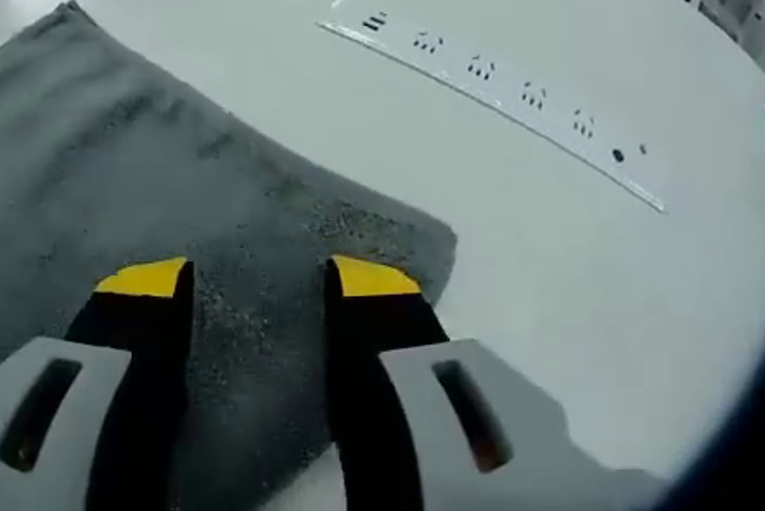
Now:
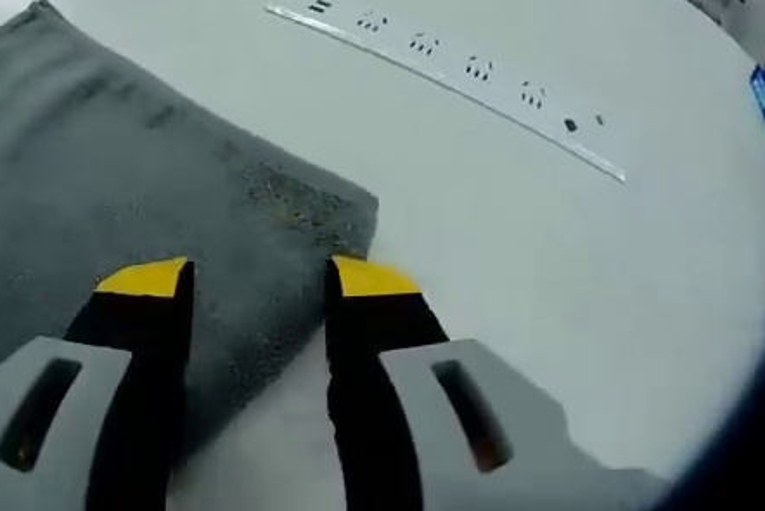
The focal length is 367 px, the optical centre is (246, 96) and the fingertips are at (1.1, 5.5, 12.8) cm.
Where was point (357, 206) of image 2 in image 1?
[419, 230]
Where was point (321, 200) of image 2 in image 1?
[372, 220]
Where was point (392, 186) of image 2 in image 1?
[457, 217]
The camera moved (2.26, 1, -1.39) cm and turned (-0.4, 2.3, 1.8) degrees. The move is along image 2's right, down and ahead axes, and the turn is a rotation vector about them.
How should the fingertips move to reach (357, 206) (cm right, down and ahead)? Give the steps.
Same point in image 1: (419, 230)
Lens distortion: too large to triangulate
Depth by eye ~ 14.3 cm
Right of the camera ~ 4.6 cm
Down from the camera ~ 4.6 cm
From the fingertips = (right, down, depth) - fingertips = (4.6, 4.6, 14.3) - (1.1, 5.5, 12.8) = (3.5, -0.9, 1.5) cm
Would closing now pinch that exact spot? no
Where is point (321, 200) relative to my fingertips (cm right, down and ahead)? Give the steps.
Same point in image 1: (372, 220)
Lens distortion: too large to triangulate
Depth by eye ~ 14.8 cm
Right of the camera ~ 3.1 cm
Down from the camera ~ 4.4 cm
From the fingertips = (right, down, depth) - fingertips = (3.1, 4.4, 14.8) - (1.1, 5.5, 12.8) = (2.0, -1.1, 2.0) cm
Would closing now pinch that exact spot? no
